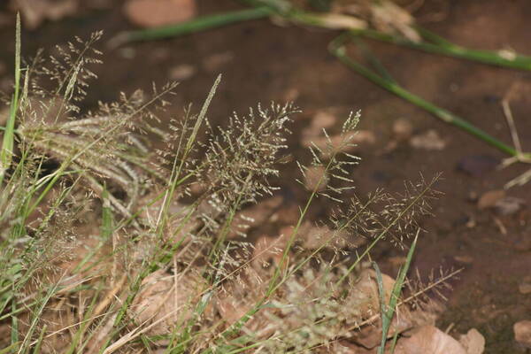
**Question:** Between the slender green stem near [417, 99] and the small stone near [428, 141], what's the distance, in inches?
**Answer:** 1.3 in

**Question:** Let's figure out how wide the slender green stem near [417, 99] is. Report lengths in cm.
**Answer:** 0.6 cm

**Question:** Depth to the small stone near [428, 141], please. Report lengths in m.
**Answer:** 0.763 m

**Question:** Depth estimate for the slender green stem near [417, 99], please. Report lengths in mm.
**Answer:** 769 mm

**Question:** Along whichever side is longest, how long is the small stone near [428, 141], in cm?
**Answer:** 2.5 cm

